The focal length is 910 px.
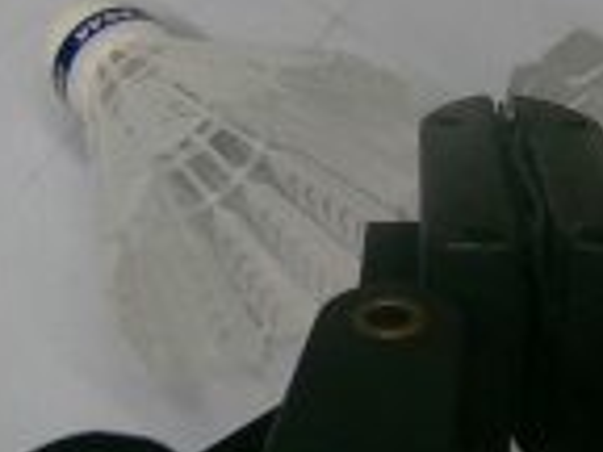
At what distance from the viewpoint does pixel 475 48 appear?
0.637 ft

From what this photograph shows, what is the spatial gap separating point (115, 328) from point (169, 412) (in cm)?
2.1

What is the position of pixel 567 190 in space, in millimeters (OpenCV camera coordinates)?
(27, -4, 88)

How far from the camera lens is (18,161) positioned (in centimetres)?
20.8

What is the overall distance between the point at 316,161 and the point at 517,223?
0.104 meters

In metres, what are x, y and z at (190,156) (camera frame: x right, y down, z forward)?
(-0.022, -0.014, 0.190)

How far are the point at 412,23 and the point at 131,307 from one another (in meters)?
0.085

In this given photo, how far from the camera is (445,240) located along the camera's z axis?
0.082 m

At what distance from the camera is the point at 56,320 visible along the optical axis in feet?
0.639

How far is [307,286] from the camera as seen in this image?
18.6 centimetres

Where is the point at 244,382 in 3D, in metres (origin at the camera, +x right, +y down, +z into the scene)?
(-0.010, 0.030, 0.183)

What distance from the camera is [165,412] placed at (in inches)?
7.24

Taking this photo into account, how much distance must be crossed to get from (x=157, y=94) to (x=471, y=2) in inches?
2.81

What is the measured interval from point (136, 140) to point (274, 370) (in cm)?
5.3

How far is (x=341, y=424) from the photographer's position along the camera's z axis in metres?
0.063

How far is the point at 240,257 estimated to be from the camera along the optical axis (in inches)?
7.48

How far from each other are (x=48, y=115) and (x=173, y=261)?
48mm

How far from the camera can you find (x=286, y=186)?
190mm
